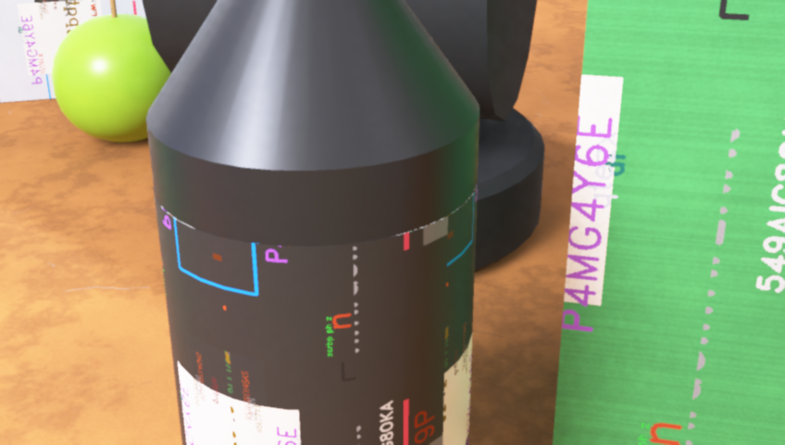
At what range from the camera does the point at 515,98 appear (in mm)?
386

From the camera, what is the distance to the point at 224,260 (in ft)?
0.638

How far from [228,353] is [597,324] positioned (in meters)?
0.093

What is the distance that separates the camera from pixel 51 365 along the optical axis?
0.316 metres

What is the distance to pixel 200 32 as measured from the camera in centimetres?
20.1

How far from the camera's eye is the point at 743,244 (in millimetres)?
230

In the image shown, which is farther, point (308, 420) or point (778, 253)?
point (778, 253)

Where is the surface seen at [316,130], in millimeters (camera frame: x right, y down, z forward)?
(-14, -17, 184)

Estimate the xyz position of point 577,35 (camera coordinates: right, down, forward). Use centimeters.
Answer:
(11.8, -12.0, 65.7)

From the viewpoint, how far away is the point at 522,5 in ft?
1.236

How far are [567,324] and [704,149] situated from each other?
5.4cm

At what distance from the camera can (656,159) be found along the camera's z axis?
0.742 ft

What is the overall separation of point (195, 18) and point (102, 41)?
128 millimetres

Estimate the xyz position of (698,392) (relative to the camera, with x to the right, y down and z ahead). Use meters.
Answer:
(0.074, 0.041, 0.248)

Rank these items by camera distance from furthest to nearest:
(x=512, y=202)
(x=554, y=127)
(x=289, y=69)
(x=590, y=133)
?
(x=554, y=127)
(x=512, y=202)
(x=590, y=133)
(x=289, y=69)

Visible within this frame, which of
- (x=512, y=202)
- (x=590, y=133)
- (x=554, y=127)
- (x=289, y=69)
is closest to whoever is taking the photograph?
(x=289, y=69)

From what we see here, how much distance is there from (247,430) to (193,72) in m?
0.073

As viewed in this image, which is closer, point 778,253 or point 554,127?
point 778,253

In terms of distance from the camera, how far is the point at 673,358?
24.6 centimetres

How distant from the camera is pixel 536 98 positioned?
0.545m

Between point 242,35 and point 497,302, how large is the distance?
0.183 meters

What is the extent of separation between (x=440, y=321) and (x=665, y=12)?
7.9 centimetres

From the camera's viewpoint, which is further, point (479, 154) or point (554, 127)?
point (554, 127)
